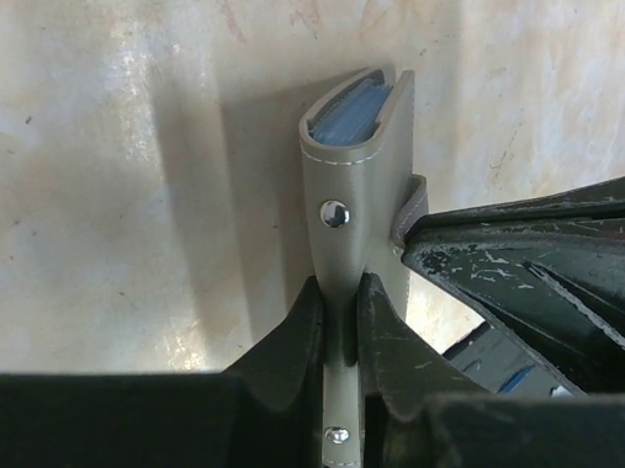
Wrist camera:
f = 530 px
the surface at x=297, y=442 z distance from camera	71 millimetres
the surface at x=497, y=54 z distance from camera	215 millimetres
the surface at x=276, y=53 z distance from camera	145 millimetres
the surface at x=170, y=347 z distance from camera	154 millimetres
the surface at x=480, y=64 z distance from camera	209 millimetres
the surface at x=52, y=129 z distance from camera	115 millimetres
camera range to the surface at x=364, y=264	126 millimetres
